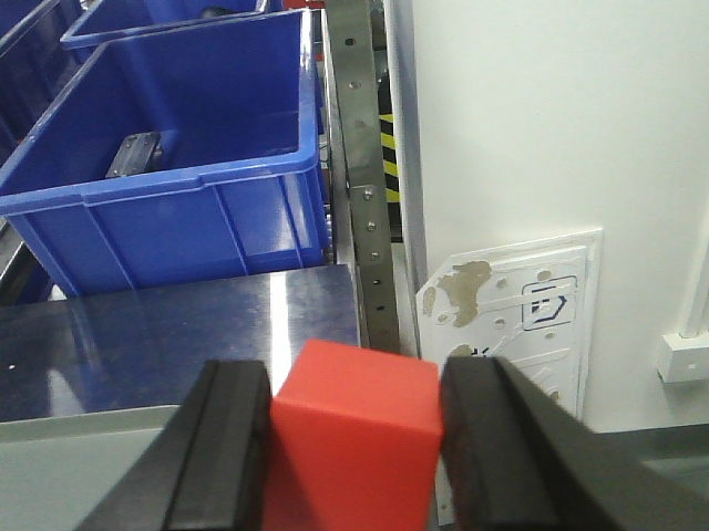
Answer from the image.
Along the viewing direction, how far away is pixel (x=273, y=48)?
95.0 centimeters.
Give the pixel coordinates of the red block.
(x=352, y=437)
